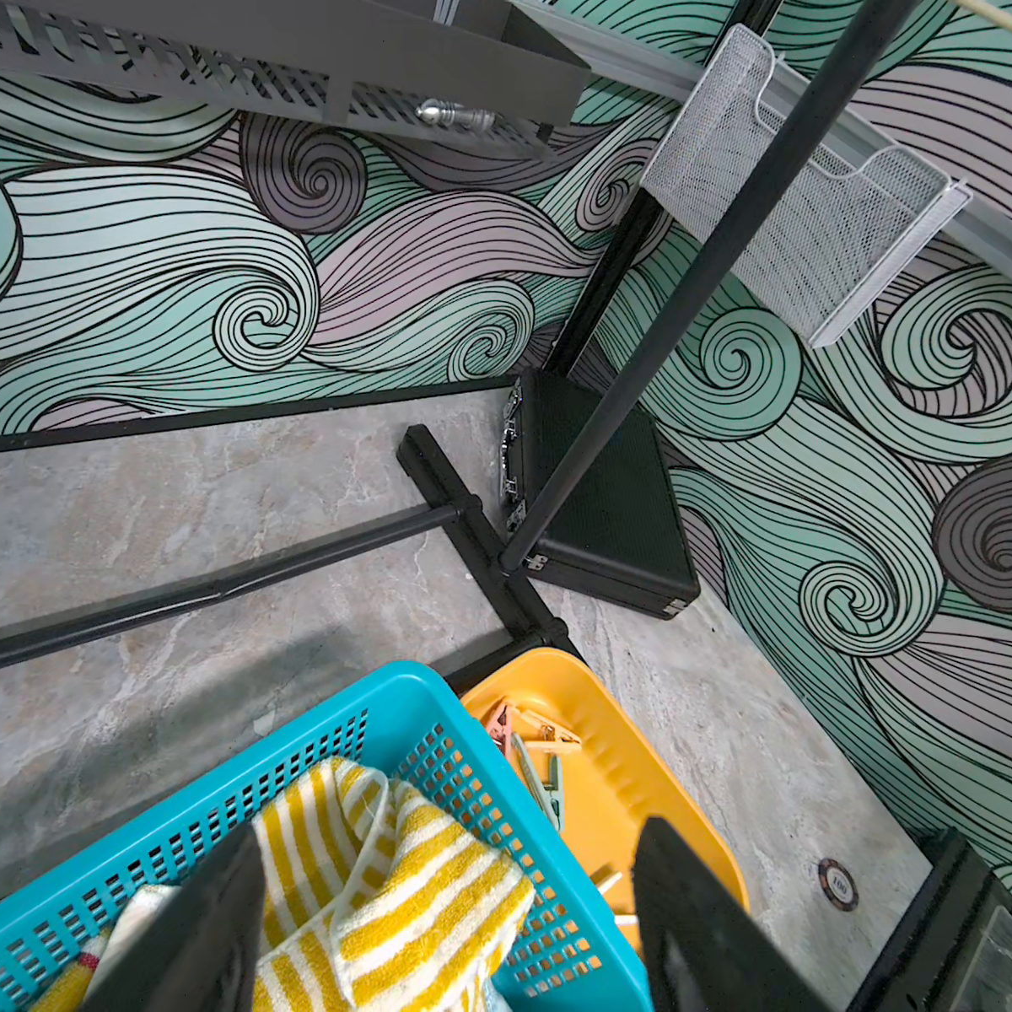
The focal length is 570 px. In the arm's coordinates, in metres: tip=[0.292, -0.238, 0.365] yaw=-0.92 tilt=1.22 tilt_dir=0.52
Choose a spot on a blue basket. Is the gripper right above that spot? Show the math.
Blue basket: pixel (395, 722)
Going straight down, the gripper lands at: (285, 986)
Gap right in the image ≈ 0.055 m
Gap up in the image ≈ 0.144 m
Image right, in the arm's axes = (cos(yaw), sin(yaw)) = (cos(-0.92), sin(-0.92)) = (0.606, -0.796)
Image up, in the arm's axes = (-sin(yaw), cos(yaw)) = (0.796, 0.606)
Move = gap right × image right + gap up × image up = 0.055 × (0.606, -0.796) + 0.144 × (0.796, 0.606) = (0.148, 0.043) m
New position = tip + move = (0.292, -0.238) + (0.148, 0.043) = (0.440, -0.195) m
Length of the move = √(0.148² + 0.043²) = 0.154 m
Lined up (within 0.02 m)? 0.154 ≥ 0.02, so no
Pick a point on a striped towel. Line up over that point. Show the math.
Striped towel: pixel (395, 904)
Going straight down, the gripper lands at: (285, 986)
Gap right in the image ≈ 0.043 m
Gap up in the image ≈ 0.026 m
Image right, in the arm's axes = (cos(yaw), sin(yaw)) = (cos(-0.92), sin(-0.92)) = (0.606, -0.796)
Image up, in the arm's axes = (-sin(yaw), cos(yaw)) = (0.796, 0.606)
Move = gap right × image right + gap up × image up = 0.043 × (0.606, -0.796) + 0.026 × (0.796, 0.606) = (0.047, -0.018) m
New position = tip + move = (0.292, -0.238) + (0.047, -0.018) = (0.339, -0.256) m
Length of the move = √(0.047² + (-0.018)²) = 0.050 m
Already lined up (within 0.02 m)? 0.050 ≥ 0.02, so no
